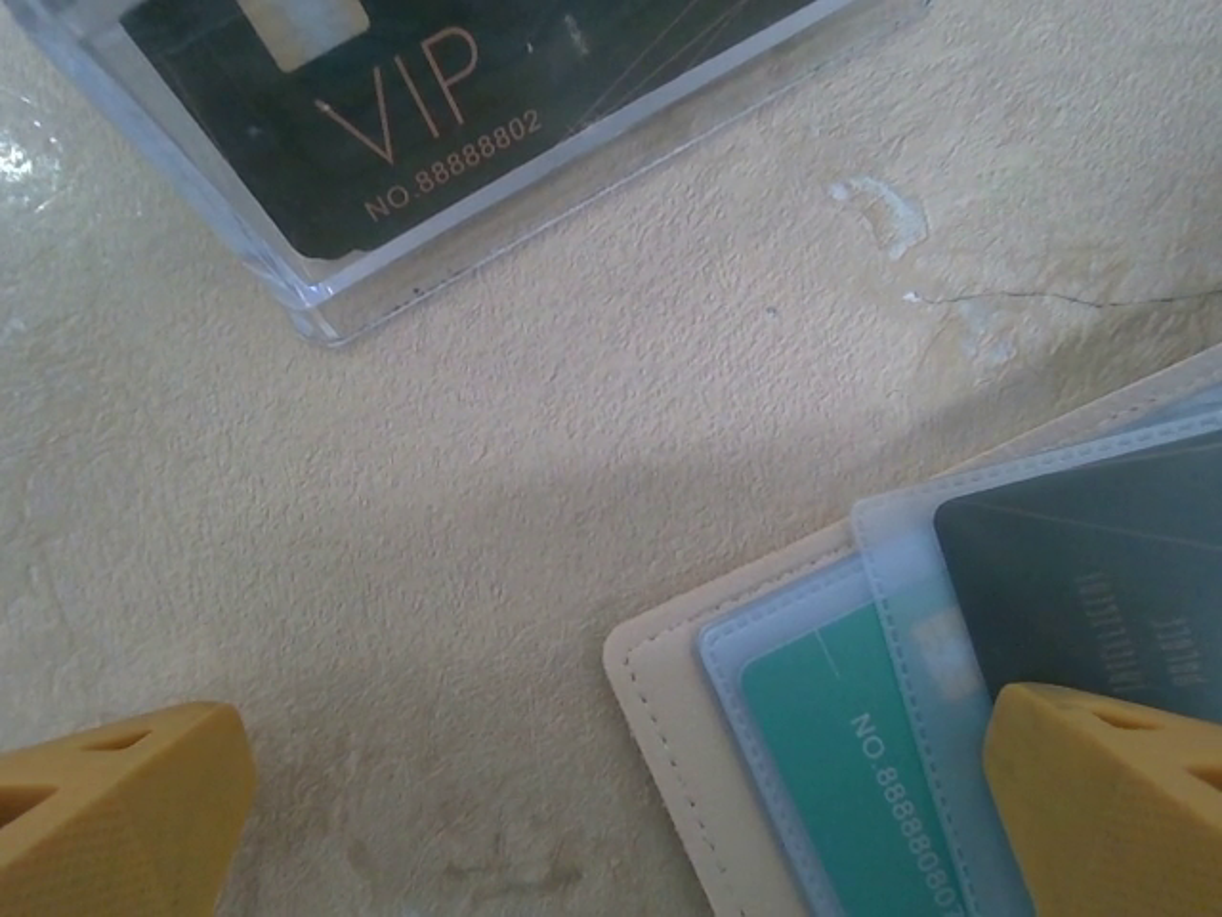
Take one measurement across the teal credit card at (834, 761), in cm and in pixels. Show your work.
Real span ≈ 2.2 cm
Edges: (756, 787), (912, 736)
Span in the image = √((912 − 756)² + (787 − 736)²) = 164 px
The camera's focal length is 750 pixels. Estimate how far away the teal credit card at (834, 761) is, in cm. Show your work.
Distance = focal length × real span ÷ span in the image = 750 × 2.2 ÷ 164 = 10.1 cm
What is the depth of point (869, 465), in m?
0.106
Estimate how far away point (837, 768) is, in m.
0.098
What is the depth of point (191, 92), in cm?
7.4
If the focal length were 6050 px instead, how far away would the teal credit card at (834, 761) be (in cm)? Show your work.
Distance = focal length × real span ÷ span in the image = 6050 × 2.2 ÷ 164 = 81.2 cm
